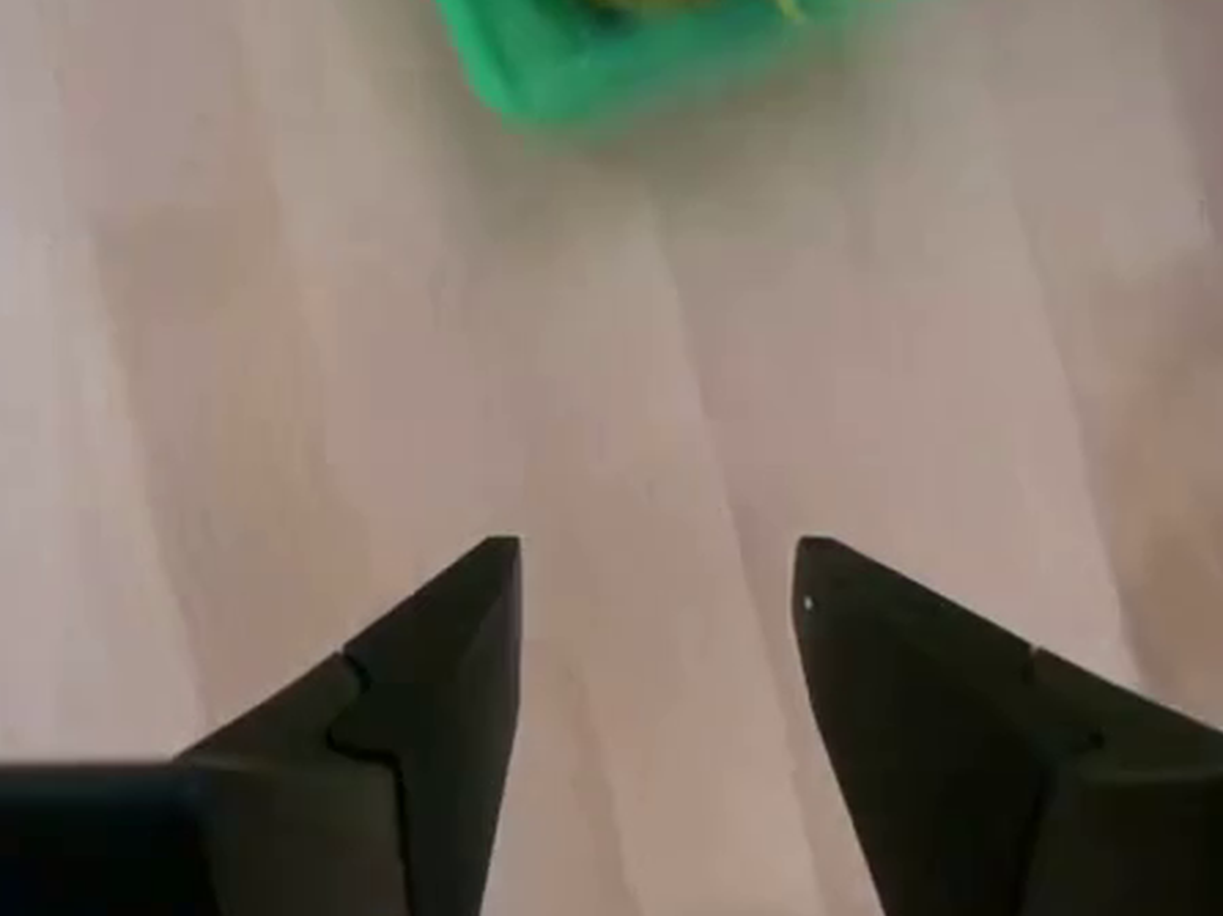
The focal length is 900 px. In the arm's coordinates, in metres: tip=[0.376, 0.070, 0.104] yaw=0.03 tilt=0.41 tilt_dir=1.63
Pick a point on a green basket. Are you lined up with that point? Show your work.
Green basket: at (568, 61)
Going straight down, the gripper lands at: (636, 526)
Gap right in the picture ≈ -0.017 m
Gap up in the picture ≈ 0.119 m
Picture right, in the arm's axes = (cos(yaw), sin(yaw)) = (cos(0.03), sin(0.03)) = (1.000, 0.030)
Picture up, in the arm's axes = (-sin(yaw), cos(yaw)) = (-0.030, 1.000)
Move = gap right · picture right + gap up · picture up = -0.017 · (1.000, 0.030) + 0.119 · (-0.030, 1.000) = (-0.021, 0.118) m
Goal = tip + move = (0.376, 0.070) + (-0.021, 0.118) = (0.355, 0.188) m
Length of the move = √((-0.021)² + 0.118²) = 0.120 m
Lined up (within 0.02 m)? 0.120 ≥ 0.02, so no
